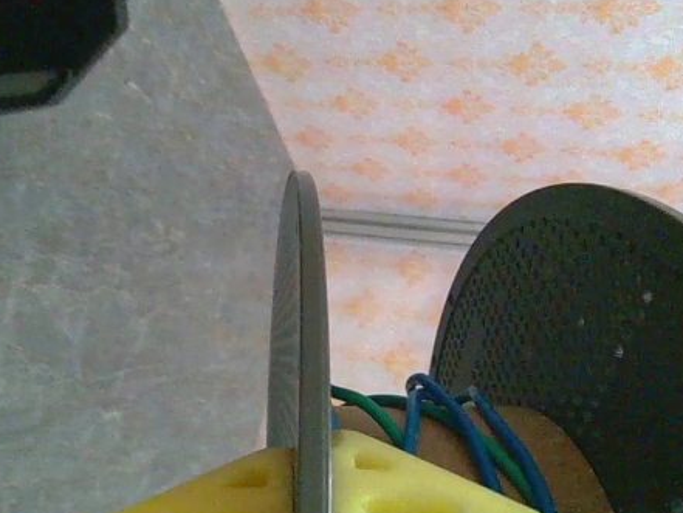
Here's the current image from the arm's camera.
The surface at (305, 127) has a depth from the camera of 29 inches.
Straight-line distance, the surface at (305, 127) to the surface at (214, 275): 9 inches.
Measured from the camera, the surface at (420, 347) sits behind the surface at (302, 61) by 10 inches.
